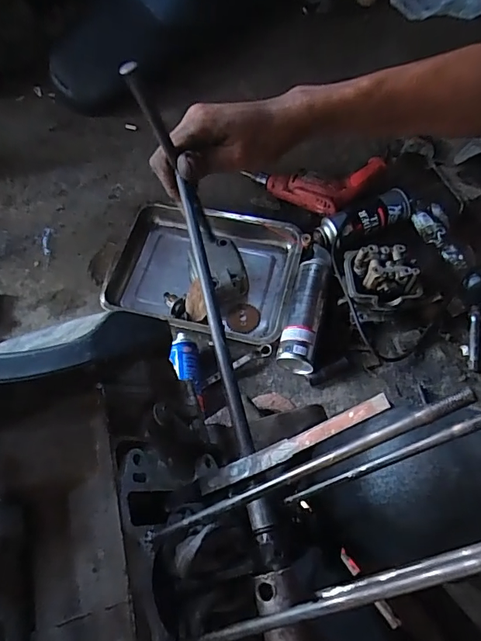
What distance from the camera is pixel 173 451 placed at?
0.958ft

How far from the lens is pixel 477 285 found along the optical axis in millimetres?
825

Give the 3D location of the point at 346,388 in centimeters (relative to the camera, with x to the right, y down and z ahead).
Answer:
(18.1, 11.6, 77.8)

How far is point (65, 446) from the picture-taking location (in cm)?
25.0

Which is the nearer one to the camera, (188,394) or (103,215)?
(188,394)

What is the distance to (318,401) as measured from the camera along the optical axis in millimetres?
773

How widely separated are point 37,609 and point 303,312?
1.956 feet

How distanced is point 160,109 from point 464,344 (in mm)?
887

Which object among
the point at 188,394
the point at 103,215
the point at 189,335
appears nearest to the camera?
the point at 188,394

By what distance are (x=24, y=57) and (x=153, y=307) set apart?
28.91 inches

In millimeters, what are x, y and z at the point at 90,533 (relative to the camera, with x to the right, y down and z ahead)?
(-79, 112, 239)

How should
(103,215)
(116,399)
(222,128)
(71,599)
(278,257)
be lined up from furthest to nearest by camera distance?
(103,215) → (278,257) → (222,128) → (116,399) → (71,599)

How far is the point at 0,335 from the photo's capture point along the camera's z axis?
84.7 centimetres

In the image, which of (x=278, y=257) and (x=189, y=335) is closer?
(x=189, y=335)

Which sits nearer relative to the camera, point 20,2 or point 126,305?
point 126,305

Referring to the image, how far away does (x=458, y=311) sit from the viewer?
0.821 meters

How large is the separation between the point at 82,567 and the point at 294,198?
2.641ft

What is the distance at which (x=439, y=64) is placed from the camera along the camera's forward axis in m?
0.407

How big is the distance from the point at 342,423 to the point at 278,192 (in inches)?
30.62

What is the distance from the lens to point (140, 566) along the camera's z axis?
226 mm

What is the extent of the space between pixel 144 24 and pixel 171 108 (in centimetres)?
22.2

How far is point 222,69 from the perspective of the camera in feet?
3.754

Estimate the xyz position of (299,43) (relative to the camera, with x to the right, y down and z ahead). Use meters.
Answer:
(0.154, -0.729, 1.196)
